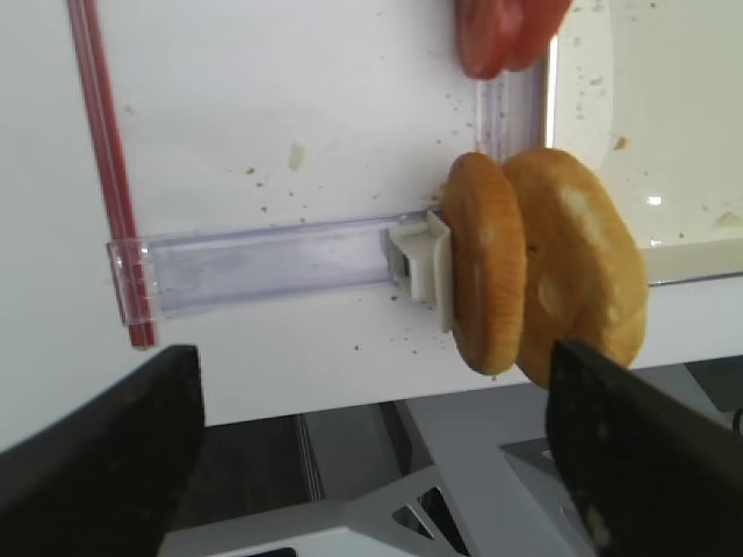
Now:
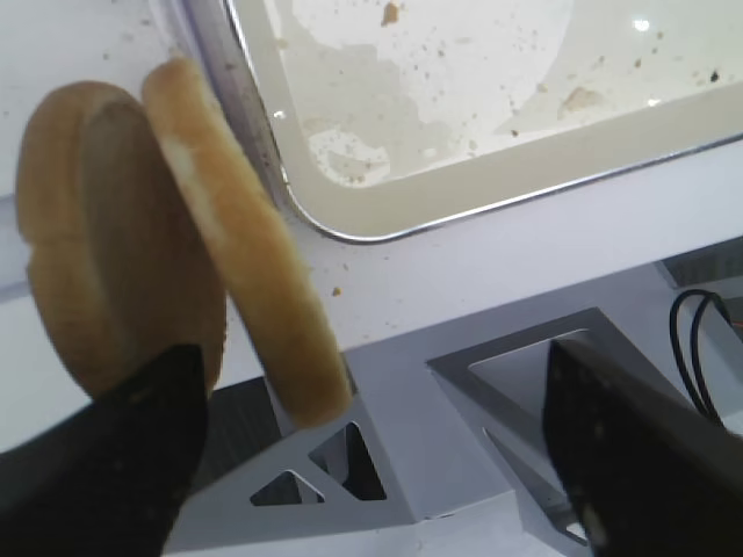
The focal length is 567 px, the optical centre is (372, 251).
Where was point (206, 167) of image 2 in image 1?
[597, 205]
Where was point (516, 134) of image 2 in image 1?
[682, 236]
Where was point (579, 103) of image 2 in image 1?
[728, 223]
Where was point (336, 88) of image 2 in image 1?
hidden
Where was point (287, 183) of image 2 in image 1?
hidden
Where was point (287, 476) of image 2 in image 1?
[408, 509]
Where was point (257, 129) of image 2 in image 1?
hidden
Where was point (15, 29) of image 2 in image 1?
[395, 114]
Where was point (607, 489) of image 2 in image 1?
on the gripper
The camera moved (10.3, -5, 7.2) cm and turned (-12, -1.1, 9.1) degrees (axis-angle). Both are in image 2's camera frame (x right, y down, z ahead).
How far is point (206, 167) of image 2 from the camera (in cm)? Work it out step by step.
Same point in image 1: (597, 205)
Lens distortion: small
Corrected for the turn = (597, 205) rotated by (12, 1.1, -9.1) degrees = (600, 42)
Parallax in x = 600 - 206 = 394 px
Pixels from centre = 600 - 372 = 228 px
Depth = (focal length * move right - pixels from centre * move ahead) / parallax = (567 * 10.3 - 228 * 7.2) / 394 = (5840.1 - 1641.6) / 394 = 4198.5 / 394 = 10.7 cm
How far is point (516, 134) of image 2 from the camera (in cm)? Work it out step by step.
Same point in image 1: (682, 236)
Lens distortion: small
Corrected for the turn = (682, 236) rotated by (12, 1.1, -9.1) degrees = (692, 61)
Parallax in x = 692 - 516 = 176 px
Pixels from centre = 692 - 372 = 320 px
Depth = (focal length * move right - pixels from centre * move ahead) / parallax = (567 * 10.3 - 320 * 7.2) / 176 = (5840.1 - 2304) / 176 = 3536.1 / 176 = 20.1 cm
